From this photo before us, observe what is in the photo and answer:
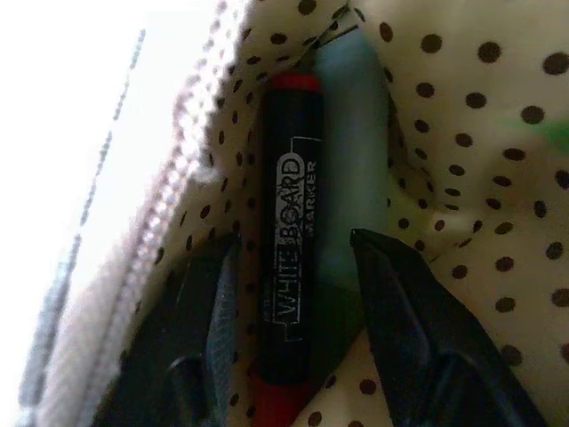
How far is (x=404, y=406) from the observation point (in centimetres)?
6.8

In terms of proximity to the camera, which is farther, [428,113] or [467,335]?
[428,113]

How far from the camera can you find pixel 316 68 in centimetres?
10.8

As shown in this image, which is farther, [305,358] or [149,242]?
[305,358]

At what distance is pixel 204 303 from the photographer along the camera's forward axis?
6.6 centimetres

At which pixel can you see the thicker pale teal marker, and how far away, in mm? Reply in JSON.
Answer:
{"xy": [348, 170], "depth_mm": 109}

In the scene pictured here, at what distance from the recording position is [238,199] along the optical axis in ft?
0.362

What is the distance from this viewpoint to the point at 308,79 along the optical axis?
10.4 cm

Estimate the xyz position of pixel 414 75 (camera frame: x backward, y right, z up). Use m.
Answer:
(-0.080, 0.031, 0.032)

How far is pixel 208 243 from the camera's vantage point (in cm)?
9.0

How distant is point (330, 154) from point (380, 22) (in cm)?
4.2

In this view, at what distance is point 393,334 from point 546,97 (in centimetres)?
5.5

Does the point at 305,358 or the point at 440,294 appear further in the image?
the point at 305,358

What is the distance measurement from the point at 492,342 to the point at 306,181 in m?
0.065

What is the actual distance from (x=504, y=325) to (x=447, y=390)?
2.3 centimetres

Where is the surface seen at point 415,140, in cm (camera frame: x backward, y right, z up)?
(-10.0, 3.9, 2.1)

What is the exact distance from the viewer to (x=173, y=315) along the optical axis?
6.5cm

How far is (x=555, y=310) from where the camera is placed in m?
0.070
